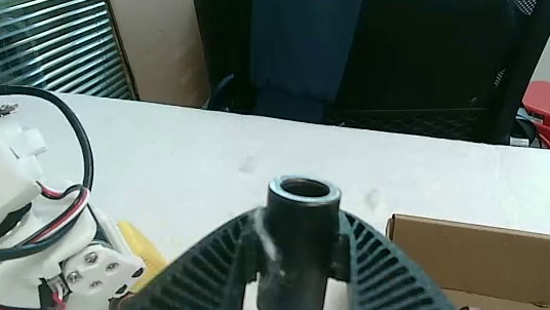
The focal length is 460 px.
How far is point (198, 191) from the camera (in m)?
0.39
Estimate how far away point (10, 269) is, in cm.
17.1
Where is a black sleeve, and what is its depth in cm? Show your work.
Location: (300, 256)
Edges: (263, 249), (336, 252)
Apparent size = √((336 - 263)² + (252 - 249)²) = 73 px
Real size ≈ 2.0 cm
Distance = focal length · real size / apparent size = 460 · 2.0 / 73 = 12.6 cm
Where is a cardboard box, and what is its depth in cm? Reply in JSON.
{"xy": [510, 260], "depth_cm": 28.0}
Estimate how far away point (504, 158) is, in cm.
45.4
